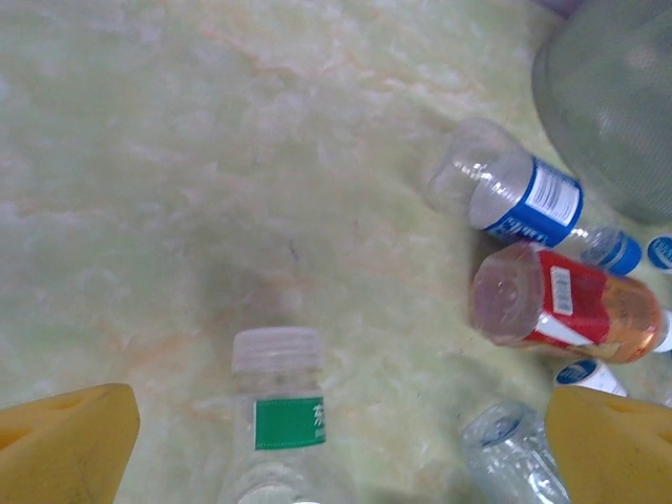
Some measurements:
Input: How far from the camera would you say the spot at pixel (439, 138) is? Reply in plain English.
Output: The estimated depth of the spot at pixel (439, 138) from the camera is 30.6cm.
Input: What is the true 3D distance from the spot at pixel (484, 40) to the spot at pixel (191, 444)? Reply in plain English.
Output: The segment joining the spot at pixel (484, 40) and the spot at pixel (191, 444) has a length of 38.2cm.
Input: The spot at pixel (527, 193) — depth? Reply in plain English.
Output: The spot at pixel (527, 193) sits 24.0cm from the camera.
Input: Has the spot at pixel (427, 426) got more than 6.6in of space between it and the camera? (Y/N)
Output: Y.
